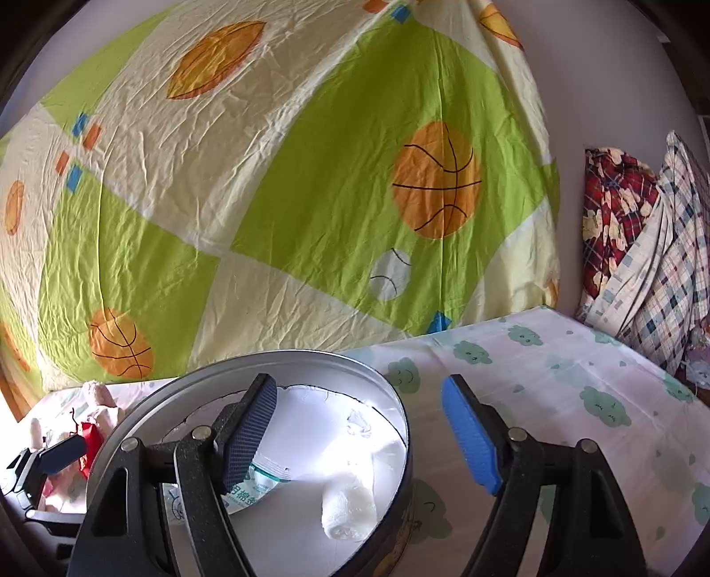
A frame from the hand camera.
Which of the two, pixel (362, 246) or pixel (415, 509), is further from the camera?
pixel (362, 246)
Tell me the distance between the camera and pixel (218, 200). I need it in m.
0.289
Give me the range from the camera to pixel (542, 296). I need it in m.
0.397
How far from pixel (415, 509) is pixel (218, 200) (m)?
0.374
How far into the scene is pixel (337, 299), counting from the camera (m)?
0.377
Depth-wise, pixel (483, 258) or pixel (215, 385): which comes first?
pixel (215, 385)
